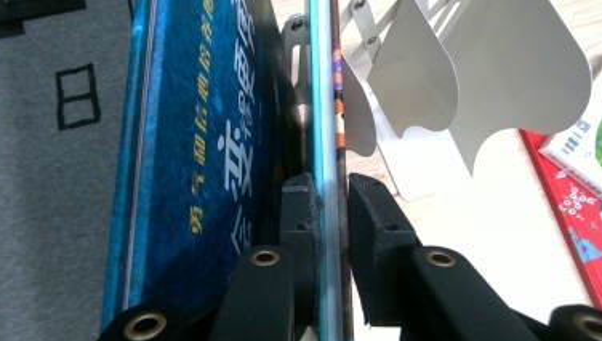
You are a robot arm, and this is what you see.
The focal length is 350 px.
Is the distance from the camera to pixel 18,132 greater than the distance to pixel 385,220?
yes

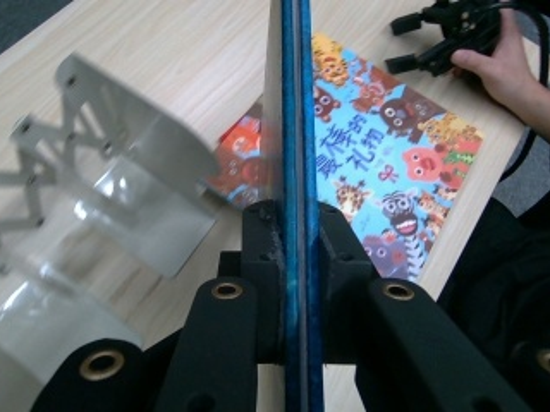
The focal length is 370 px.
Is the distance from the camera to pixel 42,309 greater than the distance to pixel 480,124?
no

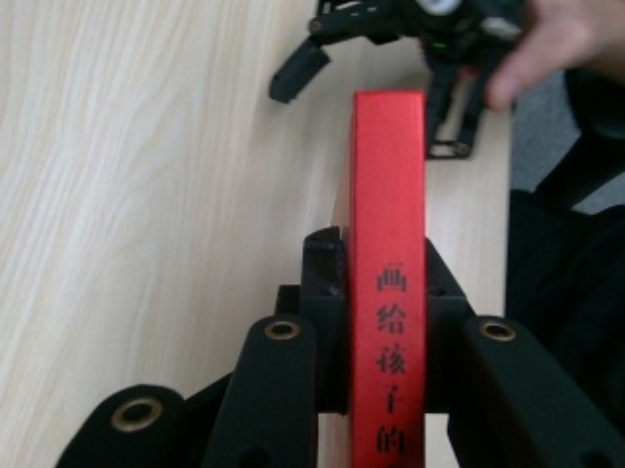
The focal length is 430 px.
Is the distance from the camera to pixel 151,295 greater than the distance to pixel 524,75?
yes

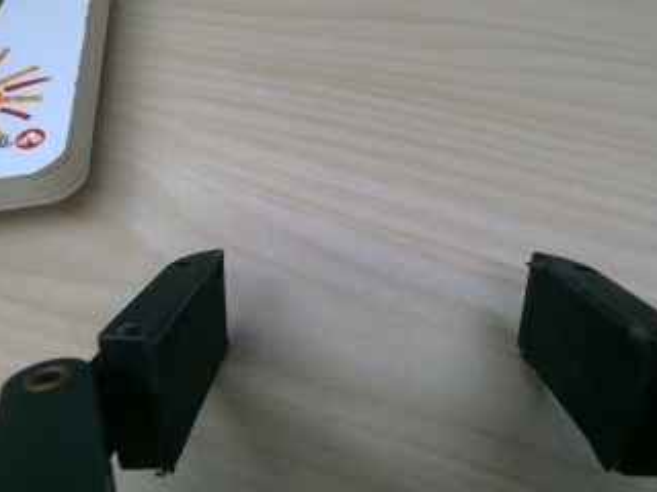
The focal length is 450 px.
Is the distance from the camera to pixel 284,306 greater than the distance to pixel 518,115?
no

